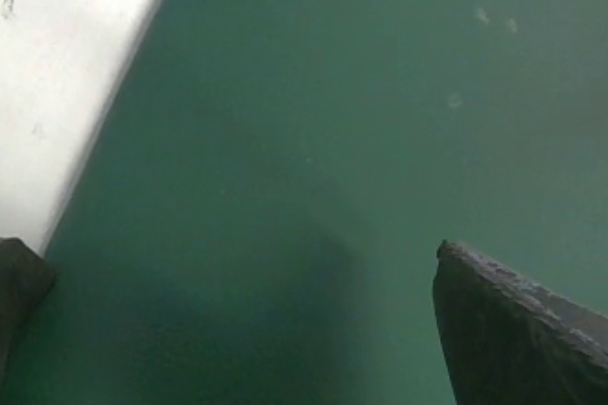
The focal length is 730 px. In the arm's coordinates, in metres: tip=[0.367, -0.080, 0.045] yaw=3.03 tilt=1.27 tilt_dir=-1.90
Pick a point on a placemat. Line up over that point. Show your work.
Placemat: at (369, 91)
Where the gripper would land: (166, 276)
Offset right in the image ~ 0.065 m
Offset up in the image ~ 0.063 m
Image right, in the arm's axes = (cos(yaw), sin(yaw)) = (cos(3.03), sin(3.03)) = (-0.994, 0.111)
Image up, in the arm's axes = (-sin(yaw), cos(yaw)) = (-0.111, -0.994)
Move = offset right * image right + offset up * image up = 0.065 * (-0.994, 0.111) + 0.063 * (-0.111, -0.994) = (-0.072, -0.055) m
New position = tip + move = (0.367, -0.080) + (-0.072, -0.055) = (0.295, -0.135) m
Length of the move = sqrt((-0.072)**2 + (-0.055)**2) = 0.091 m
Already lined up (within 0.02 m)? 0.091 >= 0.02, so no
